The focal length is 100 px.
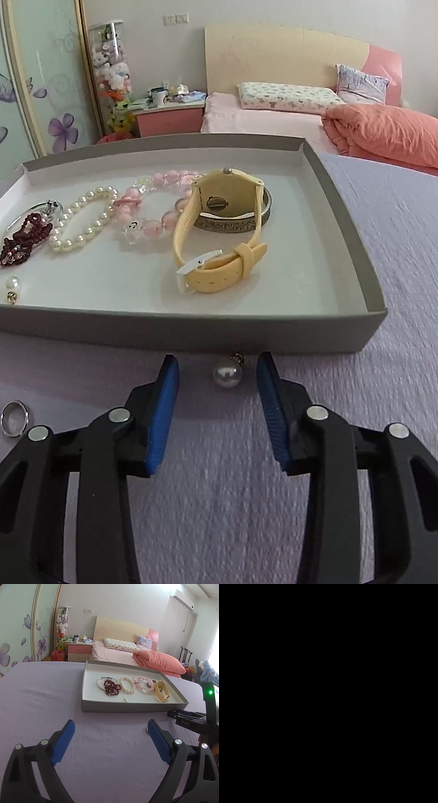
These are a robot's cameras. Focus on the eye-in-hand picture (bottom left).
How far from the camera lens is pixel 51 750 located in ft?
0.201

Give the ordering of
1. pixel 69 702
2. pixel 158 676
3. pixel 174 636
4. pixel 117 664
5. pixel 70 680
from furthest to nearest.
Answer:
pixel 174 636 → pixel 158 676 → pixel 117 664 → pixel 70 680 → pixel 69 702

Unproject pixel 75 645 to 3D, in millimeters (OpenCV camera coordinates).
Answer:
(-624, -874, 1663)

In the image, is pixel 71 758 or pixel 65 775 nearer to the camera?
pixel 65 775

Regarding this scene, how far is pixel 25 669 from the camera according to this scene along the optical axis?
29.9 cm

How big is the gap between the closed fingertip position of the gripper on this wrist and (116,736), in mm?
73

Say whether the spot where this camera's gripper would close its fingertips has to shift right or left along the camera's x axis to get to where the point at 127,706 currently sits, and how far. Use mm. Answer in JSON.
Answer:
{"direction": "right", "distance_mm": 36}

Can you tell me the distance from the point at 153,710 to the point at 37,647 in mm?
1674

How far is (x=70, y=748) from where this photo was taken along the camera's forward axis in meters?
0.149

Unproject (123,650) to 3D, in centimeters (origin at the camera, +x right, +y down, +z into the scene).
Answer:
(24.7, -77.0, 171.7)

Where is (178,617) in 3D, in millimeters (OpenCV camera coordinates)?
(1814, -2042, 1710)

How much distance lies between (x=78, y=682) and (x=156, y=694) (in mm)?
243

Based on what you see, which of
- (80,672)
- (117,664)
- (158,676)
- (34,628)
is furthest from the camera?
(34,628)

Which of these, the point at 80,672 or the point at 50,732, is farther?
the point at 80,672

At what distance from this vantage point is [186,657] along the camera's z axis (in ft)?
6.935

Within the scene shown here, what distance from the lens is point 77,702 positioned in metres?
0.232

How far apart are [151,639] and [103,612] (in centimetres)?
124.1

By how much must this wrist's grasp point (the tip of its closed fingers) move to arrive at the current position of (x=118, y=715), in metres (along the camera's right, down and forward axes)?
(0.019, 0.014, 0.097)

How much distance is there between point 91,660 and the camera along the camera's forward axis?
1.153 feet

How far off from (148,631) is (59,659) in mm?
1975

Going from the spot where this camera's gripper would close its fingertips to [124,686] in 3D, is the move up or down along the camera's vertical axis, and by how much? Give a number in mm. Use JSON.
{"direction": "up", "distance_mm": 55}

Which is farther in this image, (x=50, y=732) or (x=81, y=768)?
(x=50, y=732)

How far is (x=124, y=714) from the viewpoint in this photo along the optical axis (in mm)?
234

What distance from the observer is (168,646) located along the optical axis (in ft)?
7.522

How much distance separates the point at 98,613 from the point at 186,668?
2225mm

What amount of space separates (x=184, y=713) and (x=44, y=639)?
1982 millimetres

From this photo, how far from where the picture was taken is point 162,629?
1.963 metres
